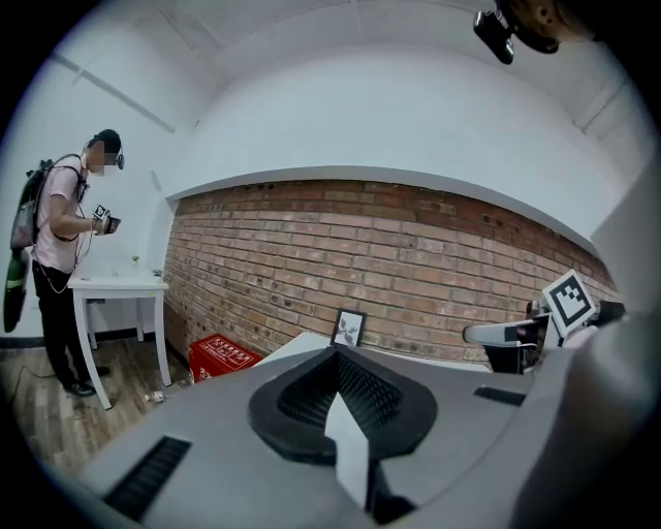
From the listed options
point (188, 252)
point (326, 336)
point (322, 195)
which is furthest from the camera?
point (188, 252)

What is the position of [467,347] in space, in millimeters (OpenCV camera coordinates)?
(553, 336, 477)

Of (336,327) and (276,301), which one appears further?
(276,301)

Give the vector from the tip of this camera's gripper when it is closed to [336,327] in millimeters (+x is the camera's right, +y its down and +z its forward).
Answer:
(5, 184, 473)

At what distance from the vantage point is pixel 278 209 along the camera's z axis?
0.756 meters

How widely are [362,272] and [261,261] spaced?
495 mm

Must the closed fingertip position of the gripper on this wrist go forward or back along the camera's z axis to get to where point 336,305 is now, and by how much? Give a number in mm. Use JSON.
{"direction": "forward", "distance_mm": 522}

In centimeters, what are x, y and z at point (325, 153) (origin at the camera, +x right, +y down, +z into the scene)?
(-2.8, -46.4, 55.8)

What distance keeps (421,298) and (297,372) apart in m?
0.605

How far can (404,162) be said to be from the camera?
1.563 feet

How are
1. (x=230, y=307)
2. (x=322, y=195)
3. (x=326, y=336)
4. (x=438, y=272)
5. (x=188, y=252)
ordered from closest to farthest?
(x=438, y=272), (x=326, y=336), (x=322, y=195), (x=230, y=307), (x=188, y=252)

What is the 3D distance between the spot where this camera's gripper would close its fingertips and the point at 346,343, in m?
0.501

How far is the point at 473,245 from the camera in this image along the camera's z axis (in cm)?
51.2

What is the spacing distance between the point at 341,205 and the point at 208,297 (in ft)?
3.214

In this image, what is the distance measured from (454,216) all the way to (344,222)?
479mm

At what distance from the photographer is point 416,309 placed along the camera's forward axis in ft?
1.810

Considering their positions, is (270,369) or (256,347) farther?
(256,347)

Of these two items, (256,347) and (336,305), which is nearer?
(336,305)

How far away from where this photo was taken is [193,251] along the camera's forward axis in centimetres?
92.8

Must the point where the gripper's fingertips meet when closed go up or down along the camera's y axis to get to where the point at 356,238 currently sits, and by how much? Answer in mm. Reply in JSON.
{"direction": "up", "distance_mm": 171}

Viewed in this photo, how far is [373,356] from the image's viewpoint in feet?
0.305

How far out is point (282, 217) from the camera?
0.743 m

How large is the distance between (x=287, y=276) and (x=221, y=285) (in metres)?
0.472

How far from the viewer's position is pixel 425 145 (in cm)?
46.0

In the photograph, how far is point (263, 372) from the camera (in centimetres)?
7.3

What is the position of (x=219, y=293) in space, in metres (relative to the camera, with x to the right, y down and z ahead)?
(-0.680, 0.167, 0.809)

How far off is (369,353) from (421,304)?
561 mm
